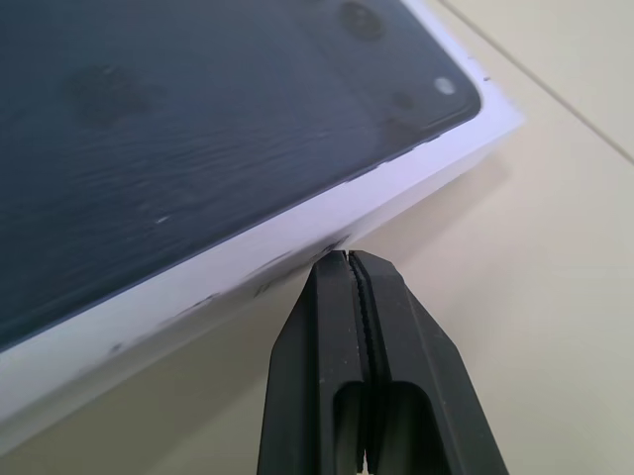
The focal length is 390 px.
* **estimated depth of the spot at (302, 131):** 0.094 m
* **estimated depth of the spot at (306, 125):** 0.095 m
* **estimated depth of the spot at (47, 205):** 0.069 m
